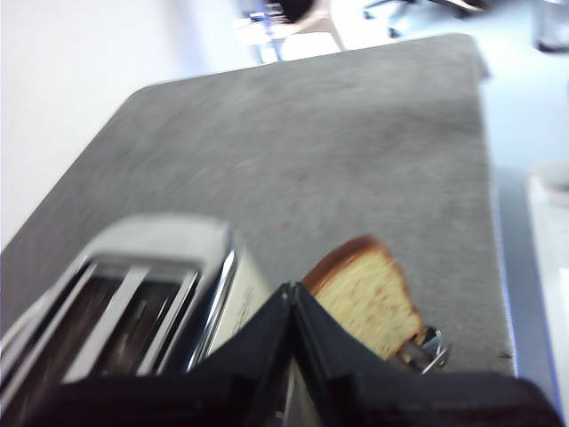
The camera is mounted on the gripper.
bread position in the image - <364, 294>
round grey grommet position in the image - no round grey grommet visible
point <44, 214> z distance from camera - 742mm
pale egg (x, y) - can't see any pale egg
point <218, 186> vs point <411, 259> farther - point <218, 186>
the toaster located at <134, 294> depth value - 290mm
